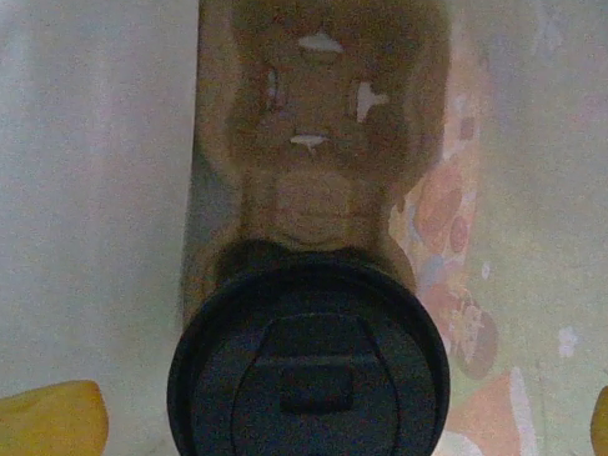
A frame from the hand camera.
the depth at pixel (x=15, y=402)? about 83 millimeters
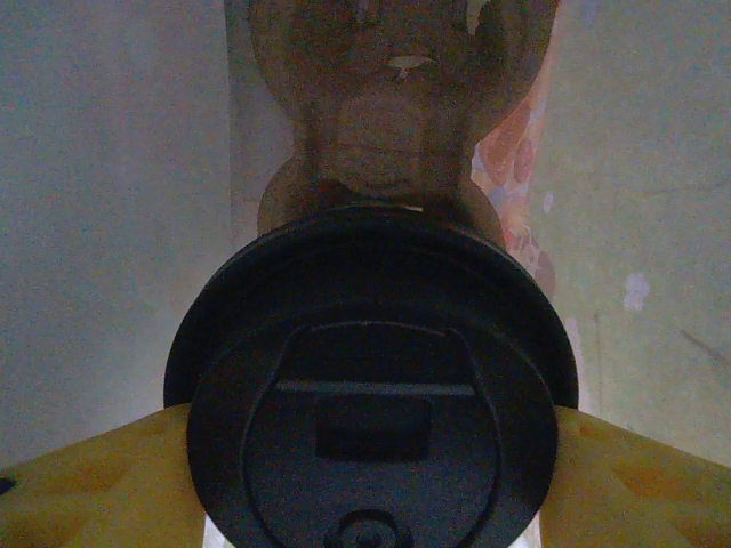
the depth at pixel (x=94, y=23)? about 187 millimeters
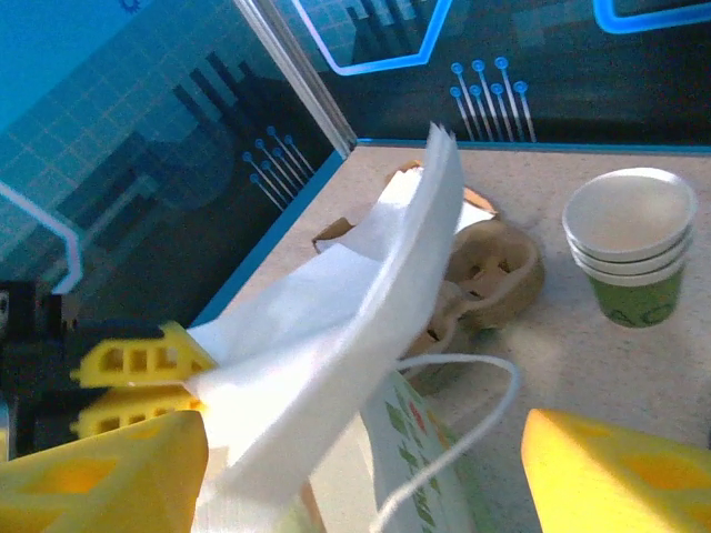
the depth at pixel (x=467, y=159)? about 704 millimeters
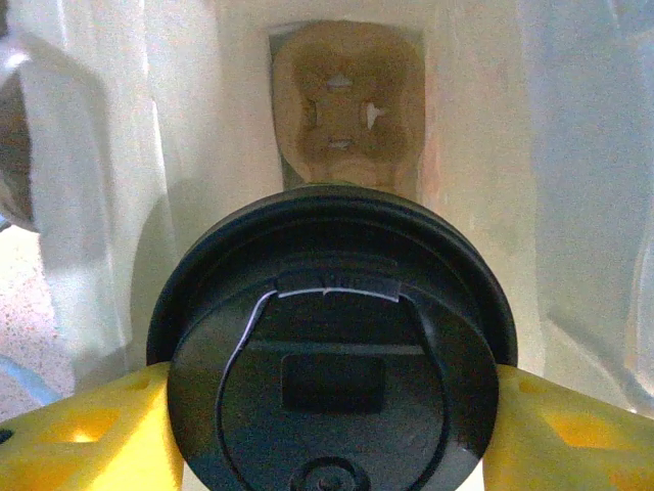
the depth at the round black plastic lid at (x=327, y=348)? about 74 millimeters
